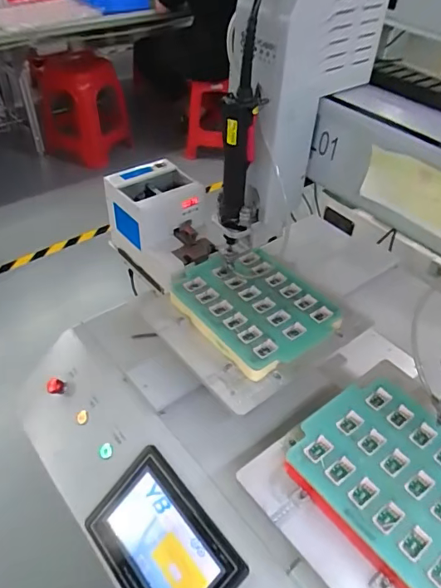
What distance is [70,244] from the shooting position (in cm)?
211.5

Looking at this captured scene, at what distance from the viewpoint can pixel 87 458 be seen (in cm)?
67.5

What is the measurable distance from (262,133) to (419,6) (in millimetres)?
612

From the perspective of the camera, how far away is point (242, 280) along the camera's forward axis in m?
0.708

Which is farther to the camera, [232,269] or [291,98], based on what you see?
[232,269]

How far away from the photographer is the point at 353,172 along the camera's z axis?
0.584 meters

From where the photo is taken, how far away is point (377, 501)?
477 millimetres

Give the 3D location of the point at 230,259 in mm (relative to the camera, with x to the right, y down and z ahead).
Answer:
(15, -52, 711)

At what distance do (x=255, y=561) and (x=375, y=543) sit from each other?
0.147 metres

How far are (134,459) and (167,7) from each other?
2.252 metres

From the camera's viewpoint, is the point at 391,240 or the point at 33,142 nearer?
the point at 391,240

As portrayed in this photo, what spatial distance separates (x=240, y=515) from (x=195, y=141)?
2354mm

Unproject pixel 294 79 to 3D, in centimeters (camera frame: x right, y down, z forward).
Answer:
(8.6, -24.8, 54.9)

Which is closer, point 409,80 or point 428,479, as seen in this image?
point 428,479

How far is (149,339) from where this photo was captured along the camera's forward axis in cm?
74.8

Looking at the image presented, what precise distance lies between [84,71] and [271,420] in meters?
2.157

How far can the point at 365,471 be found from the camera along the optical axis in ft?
1.650

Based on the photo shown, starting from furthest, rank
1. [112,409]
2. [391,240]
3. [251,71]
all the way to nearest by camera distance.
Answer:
[391,240] > [112,409] > [251,71]

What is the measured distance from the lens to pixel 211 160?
8.789 ft

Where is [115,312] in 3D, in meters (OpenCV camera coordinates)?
(-0.175, 0.032, 0.792)

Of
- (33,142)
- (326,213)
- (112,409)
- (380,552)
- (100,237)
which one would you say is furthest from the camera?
(33,142)

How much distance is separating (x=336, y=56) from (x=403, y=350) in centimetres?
45.7

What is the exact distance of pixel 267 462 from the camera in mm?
529
